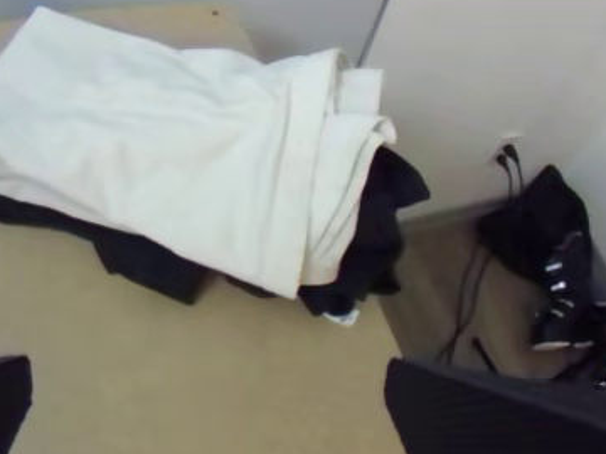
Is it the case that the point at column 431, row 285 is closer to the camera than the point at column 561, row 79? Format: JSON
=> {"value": false}
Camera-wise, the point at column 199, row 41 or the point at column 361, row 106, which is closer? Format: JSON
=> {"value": "point at column 361, row 106"}
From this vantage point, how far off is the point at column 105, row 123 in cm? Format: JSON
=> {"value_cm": 35.5}
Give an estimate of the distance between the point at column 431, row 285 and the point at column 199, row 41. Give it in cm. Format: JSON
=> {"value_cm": 117.9}
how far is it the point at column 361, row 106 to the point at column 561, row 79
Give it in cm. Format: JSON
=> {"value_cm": 106.9}
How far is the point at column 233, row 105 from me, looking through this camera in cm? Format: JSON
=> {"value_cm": 36.9}
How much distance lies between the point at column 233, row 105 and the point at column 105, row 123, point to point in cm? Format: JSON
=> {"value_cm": 8.4}
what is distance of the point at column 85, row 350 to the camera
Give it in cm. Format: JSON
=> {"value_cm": 33.8}
